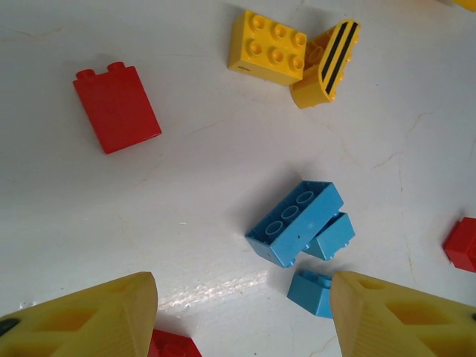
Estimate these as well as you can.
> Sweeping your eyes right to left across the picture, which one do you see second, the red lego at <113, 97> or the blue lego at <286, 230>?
The red lego.
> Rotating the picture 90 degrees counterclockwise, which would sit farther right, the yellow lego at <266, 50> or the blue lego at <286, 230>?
The blue lego.
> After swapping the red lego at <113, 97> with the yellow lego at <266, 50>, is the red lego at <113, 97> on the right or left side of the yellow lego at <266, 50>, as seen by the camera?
Right.
